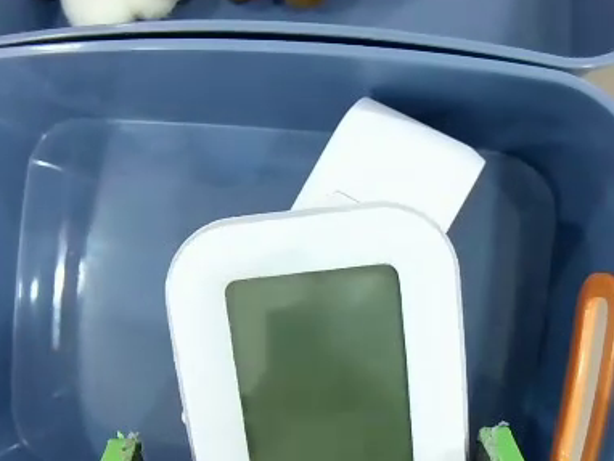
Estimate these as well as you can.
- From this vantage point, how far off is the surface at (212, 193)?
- 10.6 in
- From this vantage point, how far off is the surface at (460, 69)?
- 6.8 in
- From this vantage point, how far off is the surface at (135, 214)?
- 10.7 in
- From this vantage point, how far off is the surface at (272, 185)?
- 10.4 in
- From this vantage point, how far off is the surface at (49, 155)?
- 10.9 in
